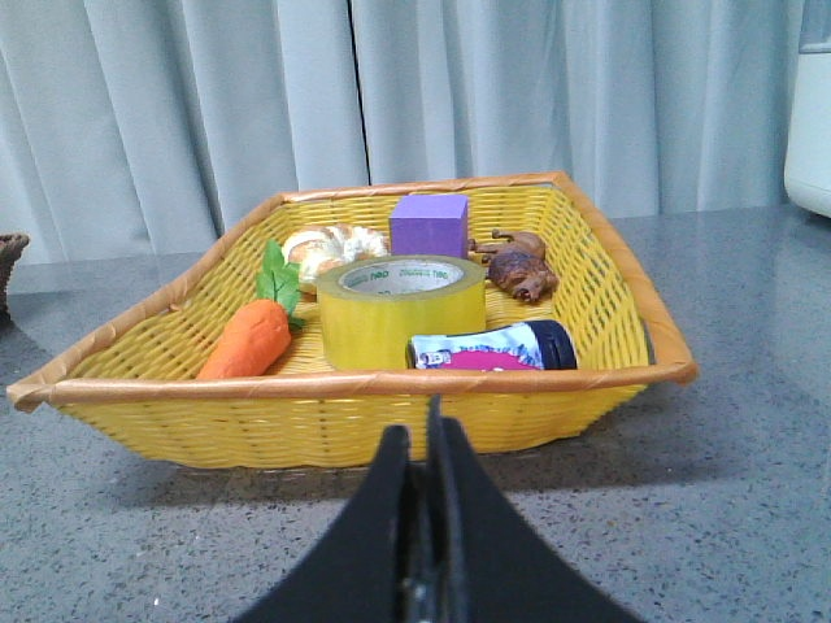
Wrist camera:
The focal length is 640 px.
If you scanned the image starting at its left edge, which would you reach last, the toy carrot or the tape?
the tape
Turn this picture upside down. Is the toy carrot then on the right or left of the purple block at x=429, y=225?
right
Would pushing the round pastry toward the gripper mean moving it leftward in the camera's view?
no
